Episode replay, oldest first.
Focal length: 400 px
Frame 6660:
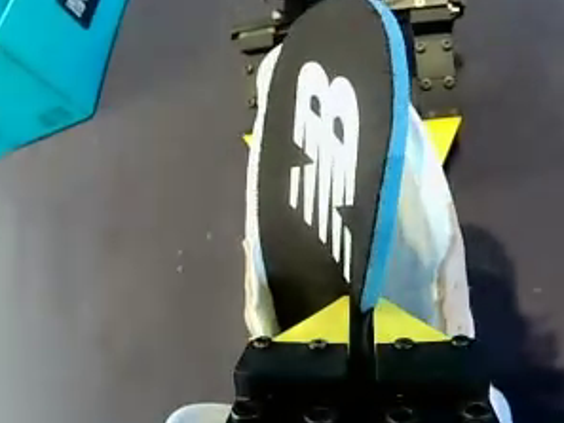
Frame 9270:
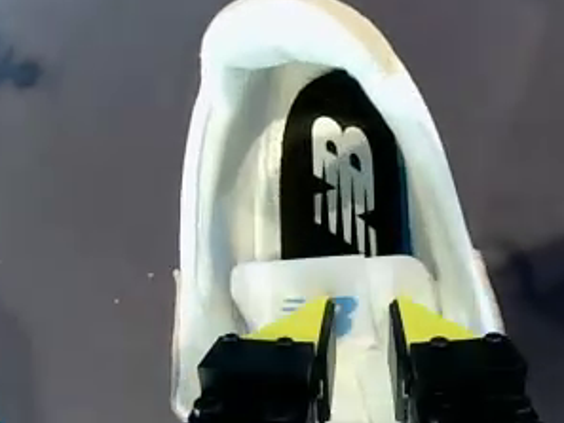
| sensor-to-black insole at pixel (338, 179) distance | 15.4cm |
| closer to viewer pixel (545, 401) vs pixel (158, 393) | pixel (545, 401) |
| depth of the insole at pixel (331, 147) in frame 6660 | 11.8cm |
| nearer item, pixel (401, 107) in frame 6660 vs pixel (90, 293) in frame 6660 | pixel (401, 107) in frame 6660 |
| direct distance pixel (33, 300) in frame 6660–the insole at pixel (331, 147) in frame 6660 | 36.9cm |
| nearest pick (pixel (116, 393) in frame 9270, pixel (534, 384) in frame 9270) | pixel (534, 384) in frame 9270 |
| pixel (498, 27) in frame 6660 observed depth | 23.4cm |
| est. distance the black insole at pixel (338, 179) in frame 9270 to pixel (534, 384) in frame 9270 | 15.4cm |
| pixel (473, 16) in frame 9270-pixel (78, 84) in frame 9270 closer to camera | pixel (473, 16) in frame 9270 |
